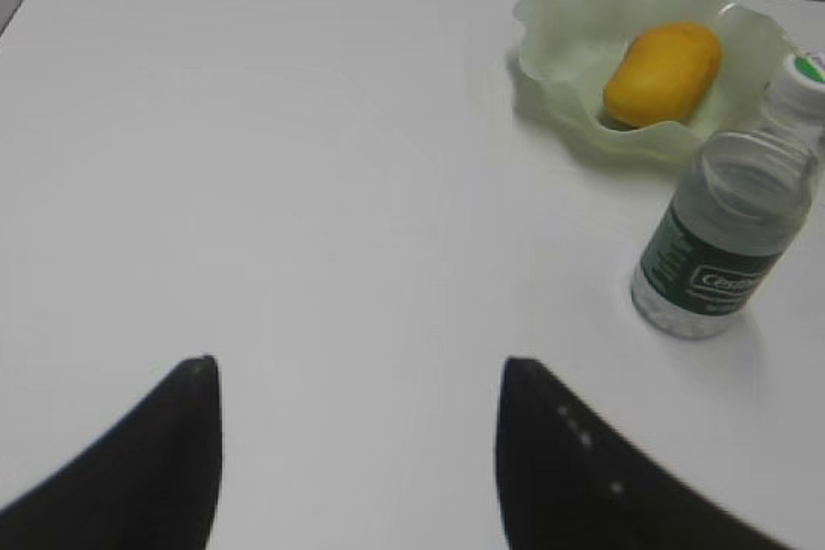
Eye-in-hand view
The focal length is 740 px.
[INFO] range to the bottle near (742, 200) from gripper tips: 30.7cm
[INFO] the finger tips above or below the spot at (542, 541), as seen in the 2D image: above
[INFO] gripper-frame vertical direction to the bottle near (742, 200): down
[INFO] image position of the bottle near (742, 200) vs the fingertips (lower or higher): higher
